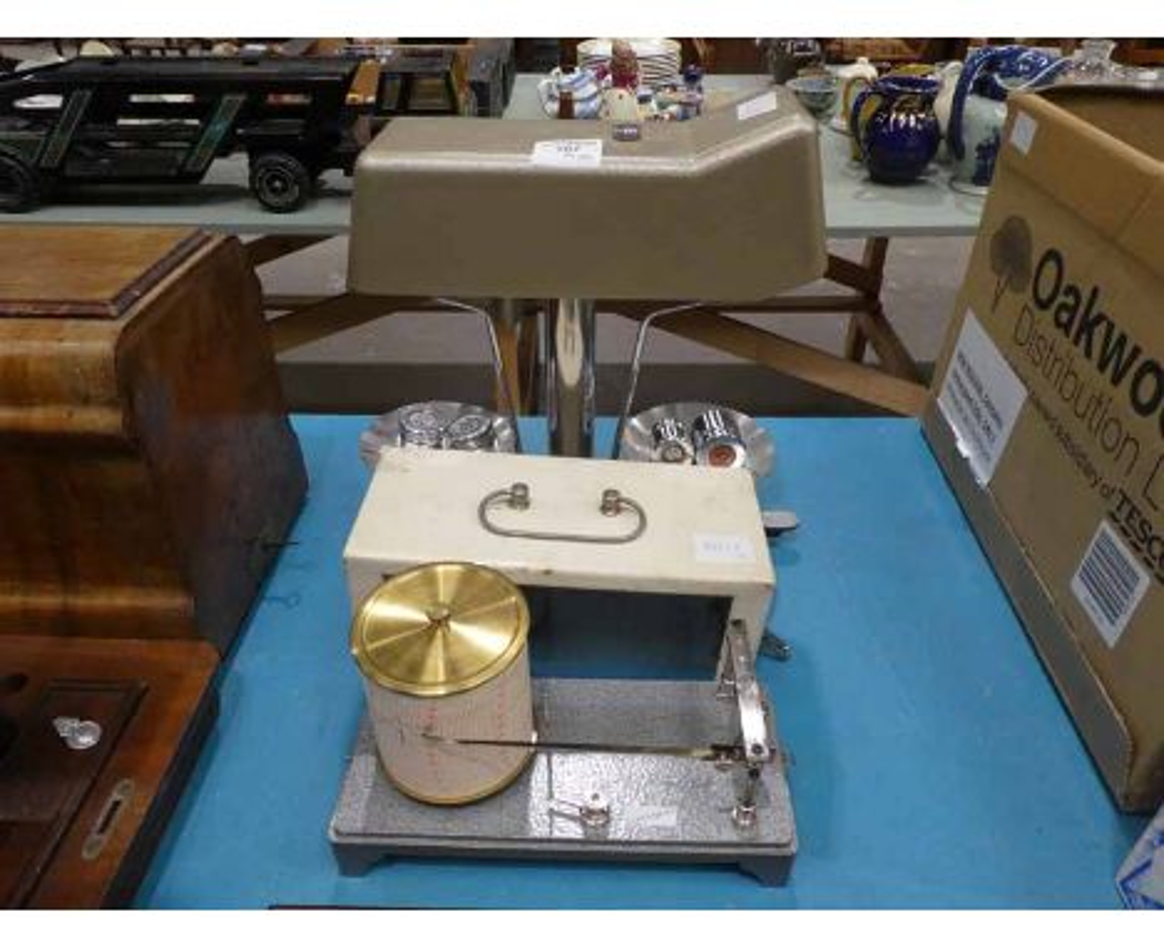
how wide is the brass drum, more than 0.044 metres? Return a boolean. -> true
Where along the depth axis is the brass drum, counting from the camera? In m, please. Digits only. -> 0.590
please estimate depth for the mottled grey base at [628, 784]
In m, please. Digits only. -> 0.665
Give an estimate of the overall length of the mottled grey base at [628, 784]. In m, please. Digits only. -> 0.240
